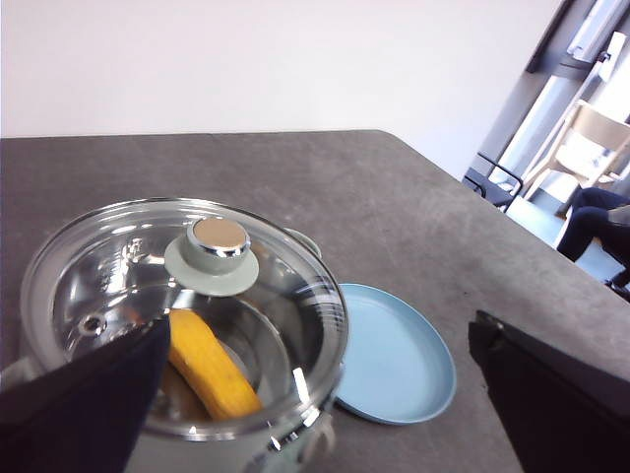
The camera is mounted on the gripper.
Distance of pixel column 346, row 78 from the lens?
100.5 cm
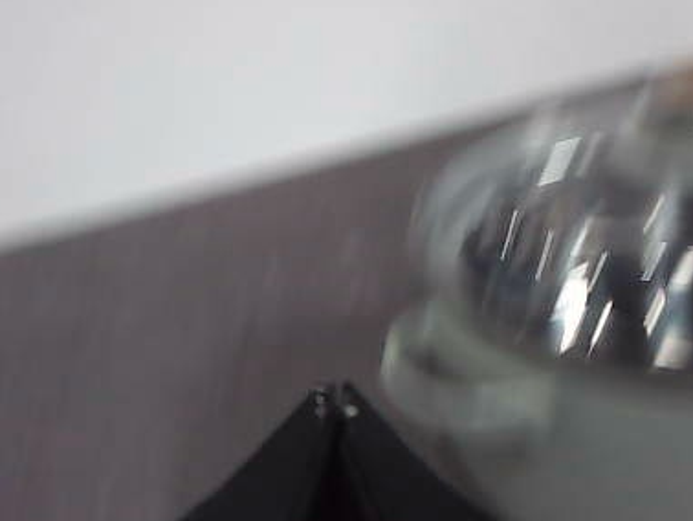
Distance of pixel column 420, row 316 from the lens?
33.8 cm
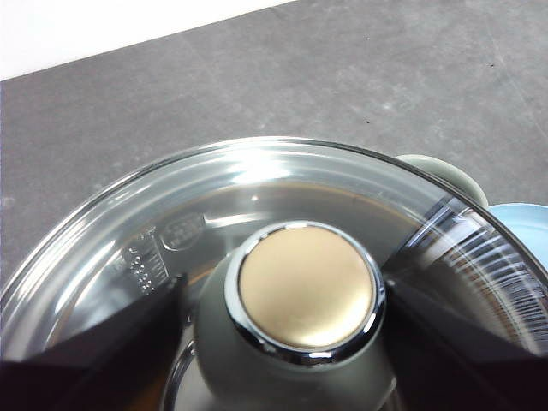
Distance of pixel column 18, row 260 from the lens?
32.3 cm
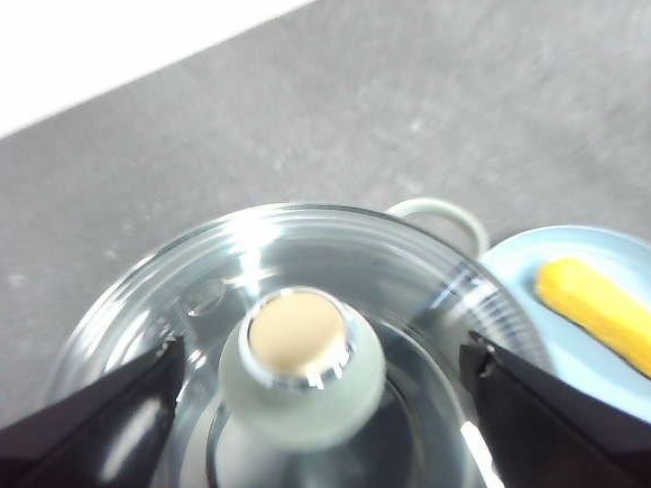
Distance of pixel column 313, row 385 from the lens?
19.5 cm
